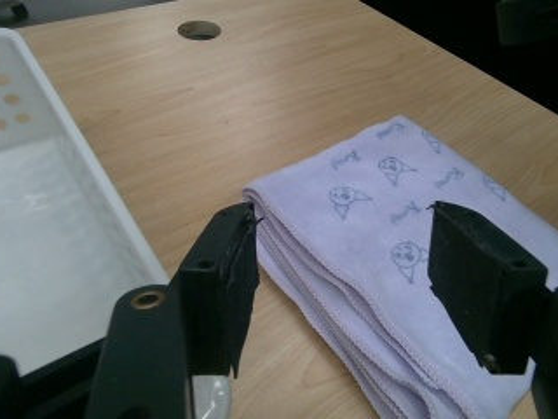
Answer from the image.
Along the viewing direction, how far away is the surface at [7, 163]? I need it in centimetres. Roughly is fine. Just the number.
29

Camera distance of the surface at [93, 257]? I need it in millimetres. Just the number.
244

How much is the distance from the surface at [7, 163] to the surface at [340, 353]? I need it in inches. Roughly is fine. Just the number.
11

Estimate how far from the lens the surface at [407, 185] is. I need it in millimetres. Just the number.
269

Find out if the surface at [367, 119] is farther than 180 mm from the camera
Yes.

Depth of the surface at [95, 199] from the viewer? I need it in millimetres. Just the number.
231

